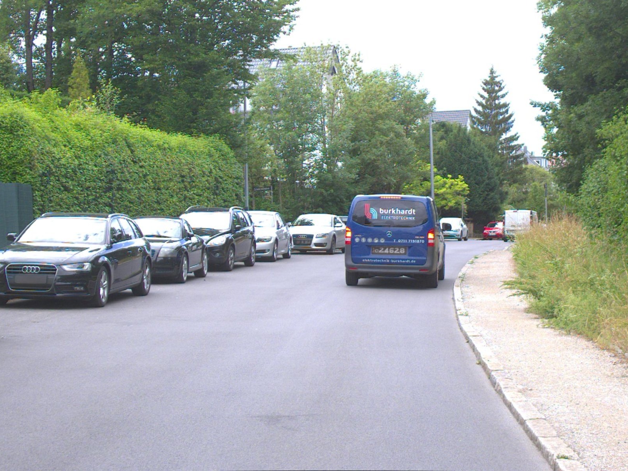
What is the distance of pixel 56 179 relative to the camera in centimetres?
2888

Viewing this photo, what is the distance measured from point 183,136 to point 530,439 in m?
34.1

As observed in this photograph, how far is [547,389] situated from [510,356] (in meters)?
2.53

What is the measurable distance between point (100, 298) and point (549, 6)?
28.2 meters

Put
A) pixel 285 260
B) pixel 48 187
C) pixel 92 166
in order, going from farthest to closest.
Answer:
pixel 285 260 > pixel 92 166 > pixel 48 187

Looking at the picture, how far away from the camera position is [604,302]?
1525 centimetres

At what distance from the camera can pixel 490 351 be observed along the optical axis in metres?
14.2

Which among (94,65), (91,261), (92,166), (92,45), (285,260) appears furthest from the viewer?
(92,45)

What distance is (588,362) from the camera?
1303 cm

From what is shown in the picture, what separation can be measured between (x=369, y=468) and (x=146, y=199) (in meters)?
28.3

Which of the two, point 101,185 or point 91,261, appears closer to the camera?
point 91,261

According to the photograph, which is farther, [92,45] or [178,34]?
[92,45]

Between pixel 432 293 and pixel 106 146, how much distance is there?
1080 centimetres

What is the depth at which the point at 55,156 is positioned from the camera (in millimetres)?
29092

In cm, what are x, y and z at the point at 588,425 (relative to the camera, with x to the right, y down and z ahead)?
(189, 130, 925)

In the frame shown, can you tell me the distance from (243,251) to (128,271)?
36.6 ft

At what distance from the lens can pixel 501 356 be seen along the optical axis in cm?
1370

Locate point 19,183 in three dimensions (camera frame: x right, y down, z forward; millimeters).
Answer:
(-6229, -1095, 28506)

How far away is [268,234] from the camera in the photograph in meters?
37.2

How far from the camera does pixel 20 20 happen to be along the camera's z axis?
164ft

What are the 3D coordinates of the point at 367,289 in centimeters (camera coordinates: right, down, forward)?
(105, 105, 2623)

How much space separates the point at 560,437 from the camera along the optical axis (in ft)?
28.9
